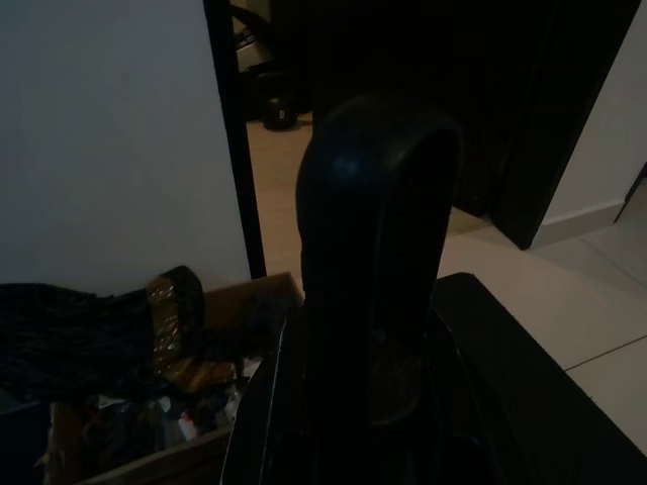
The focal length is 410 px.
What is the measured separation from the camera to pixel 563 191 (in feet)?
2.872

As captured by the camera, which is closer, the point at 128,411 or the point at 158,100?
the point at 158,100

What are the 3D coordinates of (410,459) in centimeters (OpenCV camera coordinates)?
(1.6, 3.7, 6.8)

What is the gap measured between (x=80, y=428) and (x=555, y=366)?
73.1 centimetres

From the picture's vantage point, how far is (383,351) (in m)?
0.074

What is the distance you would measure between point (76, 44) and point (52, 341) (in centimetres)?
33.5

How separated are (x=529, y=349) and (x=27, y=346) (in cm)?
75.7

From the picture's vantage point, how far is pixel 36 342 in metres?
0.480

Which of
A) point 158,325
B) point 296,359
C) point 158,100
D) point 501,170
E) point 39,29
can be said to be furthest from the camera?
point 501,170

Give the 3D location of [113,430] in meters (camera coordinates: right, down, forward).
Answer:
(-0.241, 0.227, 0.483)

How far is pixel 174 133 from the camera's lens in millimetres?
453

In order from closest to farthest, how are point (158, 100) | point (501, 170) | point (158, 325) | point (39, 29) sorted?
1. point (39, 29)
2. point (158, 100)
3. point (158, 325)
4. point (501, 170)

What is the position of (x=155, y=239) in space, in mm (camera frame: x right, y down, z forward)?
(-207, 1, 522)

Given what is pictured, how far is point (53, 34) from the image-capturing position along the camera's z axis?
14.21 inches

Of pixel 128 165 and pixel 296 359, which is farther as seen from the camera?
pixel 128 165

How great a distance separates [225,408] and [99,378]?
5.99 inches

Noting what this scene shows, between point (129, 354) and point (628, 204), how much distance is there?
3.777 feet

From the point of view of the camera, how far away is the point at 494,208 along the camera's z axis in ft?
3.140

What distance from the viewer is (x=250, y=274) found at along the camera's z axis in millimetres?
620

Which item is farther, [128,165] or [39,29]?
[128,165]

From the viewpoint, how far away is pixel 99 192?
45.9 cm

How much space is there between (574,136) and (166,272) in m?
0.804

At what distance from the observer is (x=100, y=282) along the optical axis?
0.528 meters
